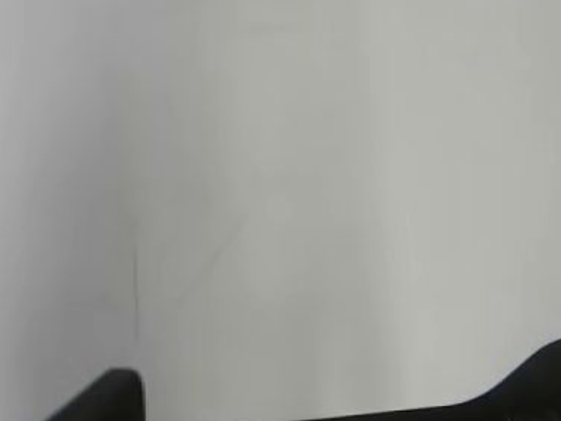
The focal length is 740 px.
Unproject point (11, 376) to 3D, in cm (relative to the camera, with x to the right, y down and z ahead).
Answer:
(-11.4, 7.1, 32.9)

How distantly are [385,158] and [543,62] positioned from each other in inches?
3.64

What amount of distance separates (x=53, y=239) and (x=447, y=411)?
0.627 ft

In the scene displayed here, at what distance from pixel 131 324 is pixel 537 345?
0.596 feet

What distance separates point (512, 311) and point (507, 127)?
8.8 centimetres

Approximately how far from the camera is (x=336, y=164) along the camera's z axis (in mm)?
345

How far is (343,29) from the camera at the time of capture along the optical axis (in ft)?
1.172

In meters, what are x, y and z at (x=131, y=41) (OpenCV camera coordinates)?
(-0.069, -0.080, 0.357)

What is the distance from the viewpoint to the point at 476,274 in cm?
33.4

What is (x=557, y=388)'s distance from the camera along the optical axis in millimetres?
323

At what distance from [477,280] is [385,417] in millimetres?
75

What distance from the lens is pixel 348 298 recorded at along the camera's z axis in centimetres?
33.3

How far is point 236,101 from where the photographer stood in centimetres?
35.1

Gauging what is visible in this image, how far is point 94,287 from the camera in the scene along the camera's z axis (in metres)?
0.336

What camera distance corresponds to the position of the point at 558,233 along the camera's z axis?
0.336 m

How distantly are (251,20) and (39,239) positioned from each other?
14.1 cm

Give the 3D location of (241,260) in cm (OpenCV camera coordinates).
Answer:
(-1.8, 2.3, 33.7)

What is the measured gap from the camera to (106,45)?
1.171ft
